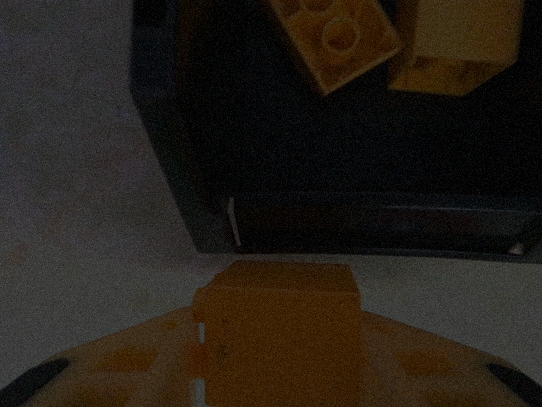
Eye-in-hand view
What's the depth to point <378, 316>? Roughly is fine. 85 millimetres.
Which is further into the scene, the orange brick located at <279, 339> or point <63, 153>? Point <63, 153>.
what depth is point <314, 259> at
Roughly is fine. 142 millimetres.
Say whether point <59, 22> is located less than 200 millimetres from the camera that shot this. Yes.
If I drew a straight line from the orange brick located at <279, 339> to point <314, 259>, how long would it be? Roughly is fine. 66 millimetres.
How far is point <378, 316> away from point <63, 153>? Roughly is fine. 147 millimetres.
